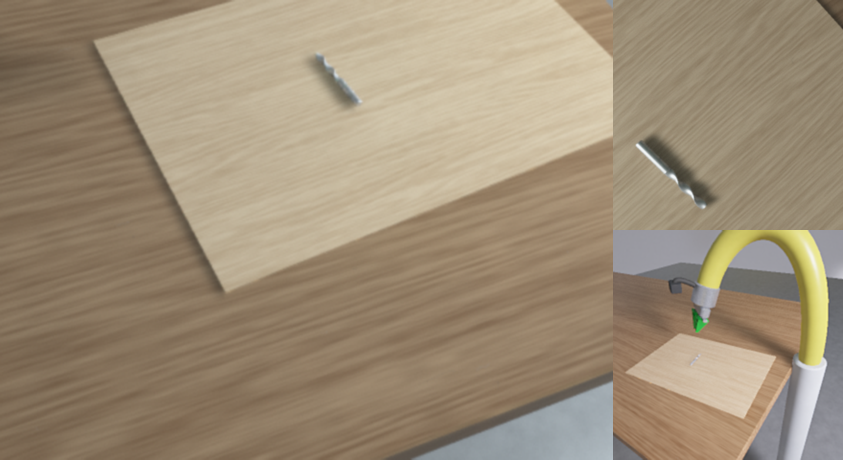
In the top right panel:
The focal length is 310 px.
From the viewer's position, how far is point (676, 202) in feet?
0.67

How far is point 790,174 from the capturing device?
0.687 ft

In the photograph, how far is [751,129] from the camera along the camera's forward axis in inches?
8.31

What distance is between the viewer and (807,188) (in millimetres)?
209

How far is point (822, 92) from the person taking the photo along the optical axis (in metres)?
0.21

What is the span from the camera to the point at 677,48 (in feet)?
0.70

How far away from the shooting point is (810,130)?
0.21m

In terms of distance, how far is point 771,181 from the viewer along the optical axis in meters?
0.21
